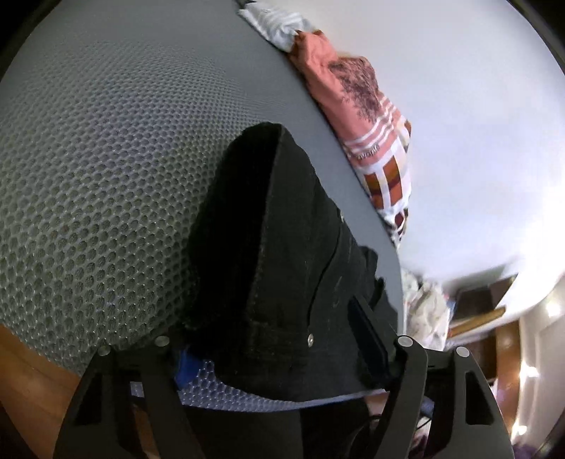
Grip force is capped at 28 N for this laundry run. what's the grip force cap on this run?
The grip force cap is 28 N.
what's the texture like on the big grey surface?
It has a fine, dimpled, mesh-like texture.
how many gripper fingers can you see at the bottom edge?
There are two gripper fingers in view.
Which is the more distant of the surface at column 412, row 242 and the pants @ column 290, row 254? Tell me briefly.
Farther: the surface at column 412, row 242
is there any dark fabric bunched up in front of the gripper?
Yes, there is.
